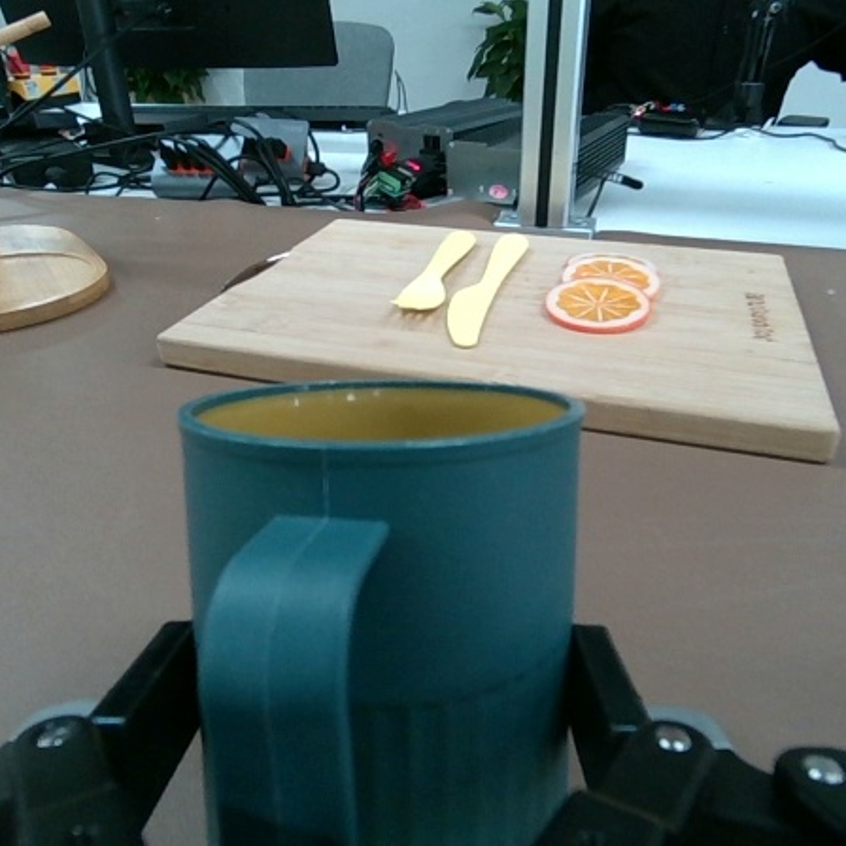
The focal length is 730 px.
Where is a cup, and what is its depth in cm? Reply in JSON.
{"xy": [380, 525], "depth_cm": 10.9}
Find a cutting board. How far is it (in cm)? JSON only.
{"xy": [720, 372], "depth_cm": 34.3}
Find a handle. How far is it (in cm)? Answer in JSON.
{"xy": [280, 614], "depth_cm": 9.8}
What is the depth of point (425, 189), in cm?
74.0
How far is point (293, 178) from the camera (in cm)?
78.9
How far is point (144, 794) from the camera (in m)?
0.124
